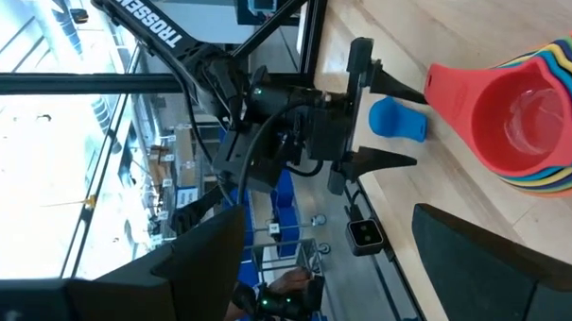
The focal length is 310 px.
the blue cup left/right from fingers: 11.7 centimetres right
